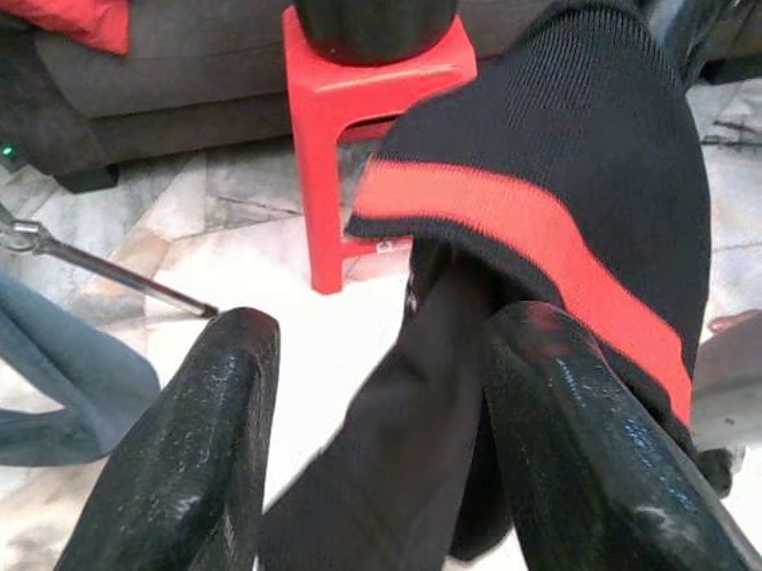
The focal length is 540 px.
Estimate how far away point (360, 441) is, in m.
0.121
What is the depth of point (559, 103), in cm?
13.4
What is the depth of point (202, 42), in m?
0.933
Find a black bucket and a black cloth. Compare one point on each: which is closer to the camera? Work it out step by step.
Black bucket: at (374, 6), depth ≈ 65.8 cm
Black cloth: at (555, 173), depth ≈ 12.8 cm
Depths: 12.8 < 65.8
Closer: black cloth
